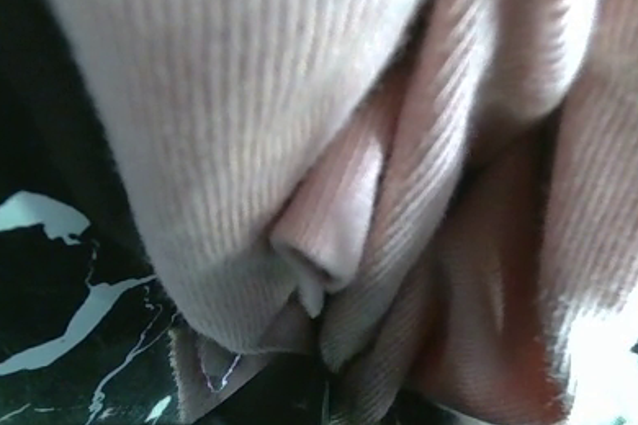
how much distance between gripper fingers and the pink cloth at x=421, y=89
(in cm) 9.5 cm
